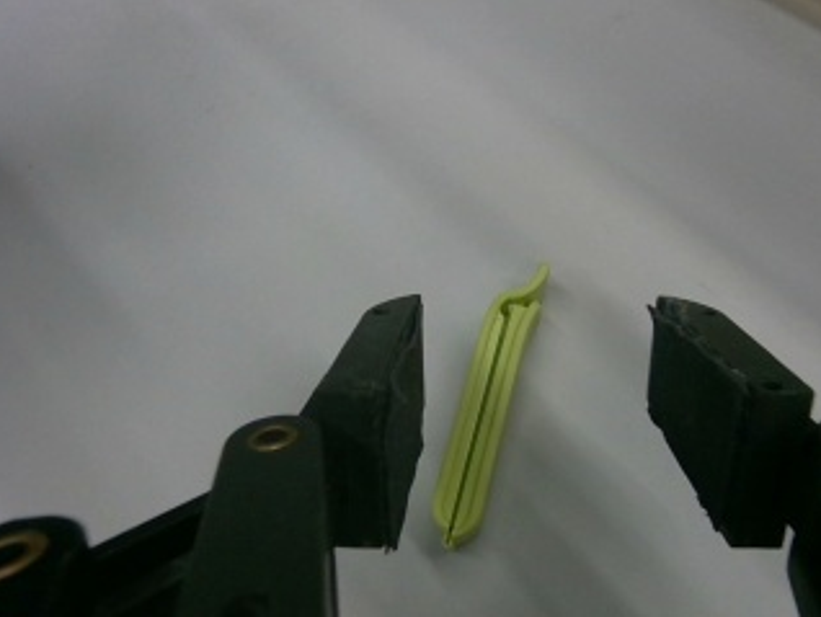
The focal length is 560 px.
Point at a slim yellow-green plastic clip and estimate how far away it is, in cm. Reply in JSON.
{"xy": [489, 406], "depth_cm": 12.1}
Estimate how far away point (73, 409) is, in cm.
13.1
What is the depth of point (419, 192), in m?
0.16
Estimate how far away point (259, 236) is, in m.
0.15
